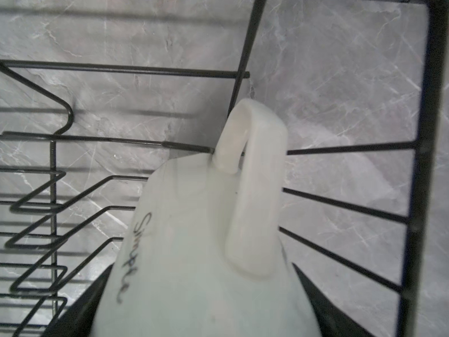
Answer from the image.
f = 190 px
Q1. For the dish rack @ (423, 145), what's the left/right correction for the gripper? Answer in a sentence.
A1. With respect to the gripper tips, the lateral displacement of the dish rack is 0.081 m right.

